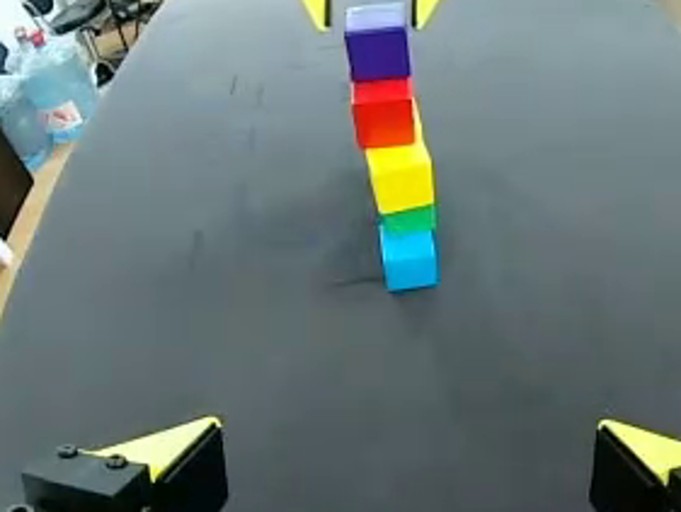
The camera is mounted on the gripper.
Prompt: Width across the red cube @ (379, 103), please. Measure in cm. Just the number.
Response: 2.9

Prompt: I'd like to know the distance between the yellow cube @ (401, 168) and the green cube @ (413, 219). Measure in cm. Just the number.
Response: 3.9

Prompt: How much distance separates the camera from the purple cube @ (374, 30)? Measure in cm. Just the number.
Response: 22.8

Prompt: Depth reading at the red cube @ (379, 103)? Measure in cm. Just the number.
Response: 24.2

